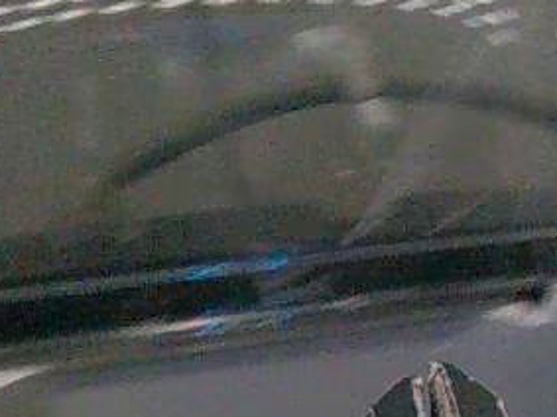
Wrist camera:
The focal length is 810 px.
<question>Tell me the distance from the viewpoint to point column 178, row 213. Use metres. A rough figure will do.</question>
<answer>0.37 metres</answer>
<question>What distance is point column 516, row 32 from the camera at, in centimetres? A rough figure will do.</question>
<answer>38 centimetres</answer>
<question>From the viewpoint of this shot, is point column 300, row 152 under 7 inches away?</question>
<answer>no</answer>
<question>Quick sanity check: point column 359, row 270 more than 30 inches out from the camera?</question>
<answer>no</answer>
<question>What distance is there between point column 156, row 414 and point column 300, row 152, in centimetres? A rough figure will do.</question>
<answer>14 centimetres</answer>
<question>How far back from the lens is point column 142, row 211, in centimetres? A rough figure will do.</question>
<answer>37 centimetres</answer>
